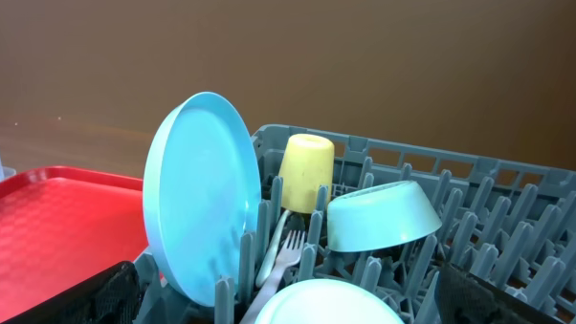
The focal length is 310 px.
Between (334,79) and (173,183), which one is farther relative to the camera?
(334,79)

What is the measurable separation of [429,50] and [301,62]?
0.220 metres

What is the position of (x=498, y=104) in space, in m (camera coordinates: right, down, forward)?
(0.373, -0.102, 0.546)

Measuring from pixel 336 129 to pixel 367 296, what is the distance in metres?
0.415

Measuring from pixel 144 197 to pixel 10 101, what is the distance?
2.514 ft

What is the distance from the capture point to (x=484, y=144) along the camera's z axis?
577mm

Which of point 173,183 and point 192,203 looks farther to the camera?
point 192,203

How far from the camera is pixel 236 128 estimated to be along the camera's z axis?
33.4cm

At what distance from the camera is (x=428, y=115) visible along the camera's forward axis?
0.572 m

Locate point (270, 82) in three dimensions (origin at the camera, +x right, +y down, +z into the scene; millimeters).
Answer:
(-34, -153, 597)

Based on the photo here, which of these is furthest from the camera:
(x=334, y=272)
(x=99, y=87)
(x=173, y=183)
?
(x=99, y=87)

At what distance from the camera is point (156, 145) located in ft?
0.698

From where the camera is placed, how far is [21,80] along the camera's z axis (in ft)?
2.243

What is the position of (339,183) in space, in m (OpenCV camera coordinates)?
(0.084, 0.036, 0.513)

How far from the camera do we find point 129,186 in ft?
1.516

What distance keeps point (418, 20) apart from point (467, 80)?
136 millimetres

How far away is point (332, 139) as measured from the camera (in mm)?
485

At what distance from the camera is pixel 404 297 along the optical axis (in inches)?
12.16

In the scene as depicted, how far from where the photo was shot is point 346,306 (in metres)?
0.226

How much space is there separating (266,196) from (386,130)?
11.06 inches

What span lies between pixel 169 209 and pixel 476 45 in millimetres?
543

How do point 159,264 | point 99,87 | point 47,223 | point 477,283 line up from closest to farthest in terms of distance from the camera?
point 477,283 < point 159,264 < point 47,223 < point 99,87

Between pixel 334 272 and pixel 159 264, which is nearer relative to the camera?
pixel 159 264
